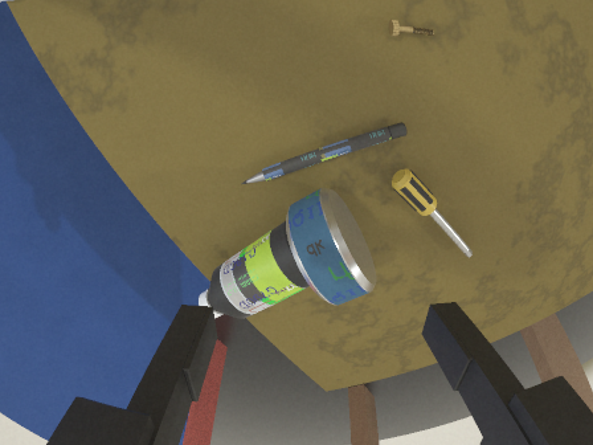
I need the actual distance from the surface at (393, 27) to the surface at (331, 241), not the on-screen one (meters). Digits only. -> 0.146
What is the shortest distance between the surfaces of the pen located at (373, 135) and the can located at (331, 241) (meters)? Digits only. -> 0.019
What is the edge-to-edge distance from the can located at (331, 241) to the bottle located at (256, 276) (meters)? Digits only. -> 0.005
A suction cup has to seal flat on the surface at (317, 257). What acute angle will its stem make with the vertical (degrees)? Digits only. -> 35
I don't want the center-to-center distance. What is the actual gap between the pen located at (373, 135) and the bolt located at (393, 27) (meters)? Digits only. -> 0.063
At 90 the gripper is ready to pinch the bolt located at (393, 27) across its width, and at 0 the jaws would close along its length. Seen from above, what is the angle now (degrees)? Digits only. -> 4
